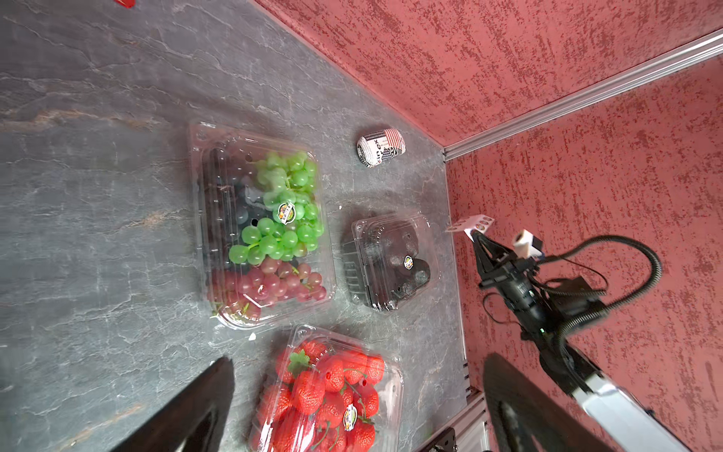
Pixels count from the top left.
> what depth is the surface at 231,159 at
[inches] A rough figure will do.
11
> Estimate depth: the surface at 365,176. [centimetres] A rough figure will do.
54
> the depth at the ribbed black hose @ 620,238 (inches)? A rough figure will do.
21
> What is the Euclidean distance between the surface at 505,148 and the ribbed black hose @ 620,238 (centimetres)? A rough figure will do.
38
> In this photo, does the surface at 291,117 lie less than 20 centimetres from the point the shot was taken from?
no
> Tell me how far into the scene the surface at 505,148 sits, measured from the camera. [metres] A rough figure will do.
0.80
